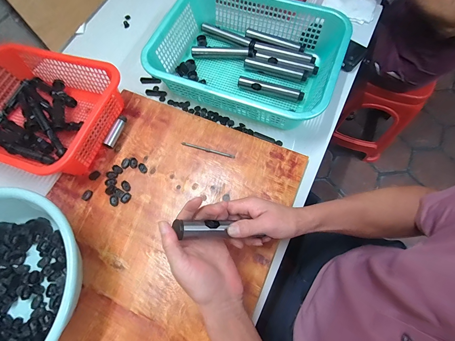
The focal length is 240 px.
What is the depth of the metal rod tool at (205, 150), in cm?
50.8
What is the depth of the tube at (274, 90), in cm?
55.2
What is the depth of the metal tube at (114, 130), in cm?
52.1
